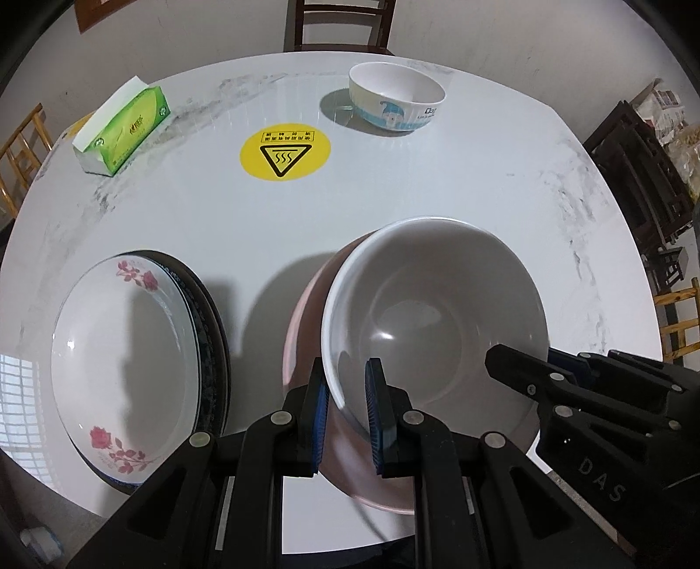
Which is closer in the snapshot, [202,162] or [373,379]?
[373,379]

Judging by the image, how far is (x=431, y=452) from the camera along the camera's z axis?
61 mm

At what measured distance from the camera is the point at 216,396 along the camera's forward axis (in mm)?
147

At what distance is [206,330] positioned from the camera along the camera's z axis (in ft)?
0.510

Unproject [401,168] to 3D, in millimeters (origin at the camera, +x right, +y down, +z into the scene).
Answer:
(56, -137, 260)

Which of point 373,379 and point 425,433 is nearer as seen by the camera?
point 425,433

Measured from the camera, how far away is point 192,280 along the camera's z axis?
16.8 centimetres

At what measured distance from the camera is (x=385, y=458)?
65 mm

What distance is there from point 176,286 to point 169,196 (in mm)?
141

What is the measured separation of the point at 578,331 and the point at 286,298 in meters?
0.321

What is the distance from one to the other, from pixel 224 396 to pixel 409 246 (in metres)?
0.143

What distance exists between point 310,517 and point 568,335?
12.27 inches

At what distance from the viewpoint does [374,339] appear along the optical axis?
0.520ft

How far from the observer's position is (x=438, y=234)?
0.431 ft

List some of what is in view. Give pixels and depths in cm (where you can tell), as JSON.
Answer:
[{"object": "green tissue box", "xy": [127, 129]}, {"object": "small cartoon-printed bowl", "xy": [395, 103], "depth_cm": 21.6}, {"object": "rose-patterned plate", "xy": [117, 363]}, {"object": "large white bowl", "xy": [436, 324], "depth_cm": 16.2}, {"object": "yellow hot-surface sticker", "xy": [284, 148], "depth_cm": 25.3}, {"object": "pink plate", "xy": [306, 314], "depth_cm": 11.7}]

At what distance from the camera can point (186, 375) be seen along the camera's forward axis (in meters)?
0.143

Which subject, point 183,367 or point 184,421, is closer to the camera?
point 184,421

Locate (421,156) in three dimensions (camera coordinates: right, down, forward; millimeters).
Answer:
(83, -163, 271)
